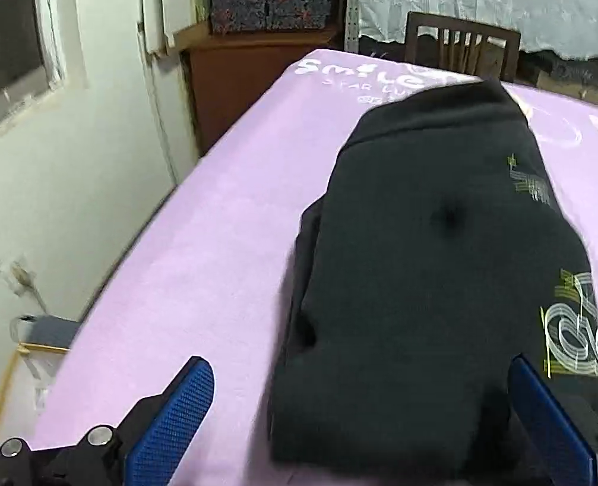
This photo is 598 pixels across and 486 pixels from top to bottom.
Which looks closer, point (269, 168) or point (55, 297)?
point (269, 168)

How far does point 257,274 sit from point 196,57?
1.305 meters

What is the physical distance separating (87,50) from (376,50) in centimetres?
95.6

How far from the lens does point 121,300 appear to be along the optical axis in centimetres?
27.1

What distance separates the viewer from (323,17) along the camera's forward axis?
119.3cm

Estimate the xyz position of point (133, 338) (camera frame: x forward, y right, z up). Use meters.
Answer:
(0.245, -0.125, -0.068)

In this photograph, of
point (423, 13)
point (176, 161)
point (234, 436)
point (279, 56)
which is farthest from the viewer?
point (176, 161)

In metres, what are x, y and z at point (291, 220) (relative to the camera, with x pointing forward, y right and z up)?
(0.331, -0.007, 0.020)

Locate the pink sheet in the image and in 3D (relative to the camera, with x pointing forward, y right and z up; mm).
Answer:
[218, 256], at (300, -68, -11)

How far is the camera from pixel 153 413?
8.2 centimetres

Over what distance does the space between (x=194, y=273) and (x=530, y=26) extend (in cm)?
124.0

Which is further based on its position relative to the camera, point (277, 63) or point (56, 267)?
point (277, 63)

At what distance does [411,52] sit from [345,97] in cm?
47.7

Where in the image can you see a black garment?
(432, 280)

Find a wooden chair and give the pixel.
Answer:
(461,45)

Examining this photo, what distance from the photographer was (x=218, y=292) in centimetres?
27.3

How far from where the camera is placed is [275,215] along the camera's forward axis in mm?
337

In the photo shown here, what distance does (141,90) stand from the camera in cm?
114.1

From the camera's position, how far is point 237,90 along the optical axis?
4.378 ft

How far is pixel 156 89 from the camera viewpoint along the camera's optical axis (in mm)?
1212
